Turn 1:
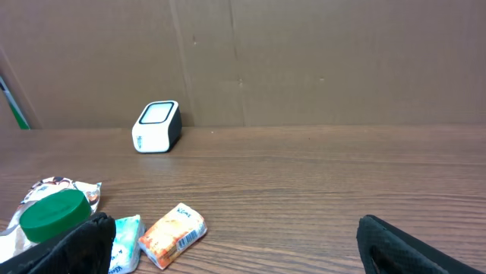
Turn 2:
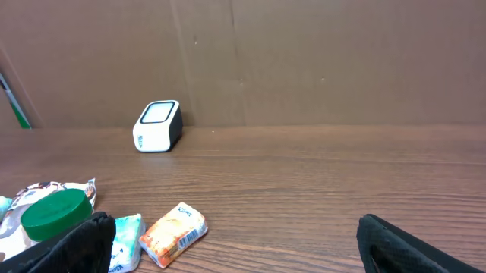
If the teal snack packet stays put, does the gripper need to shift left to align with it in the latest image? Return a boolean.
true
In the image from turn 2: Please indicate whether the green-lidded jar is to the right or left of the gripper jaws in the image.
left
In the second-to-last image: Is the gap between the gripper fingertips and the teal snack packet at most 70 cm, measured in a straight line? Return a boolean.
true
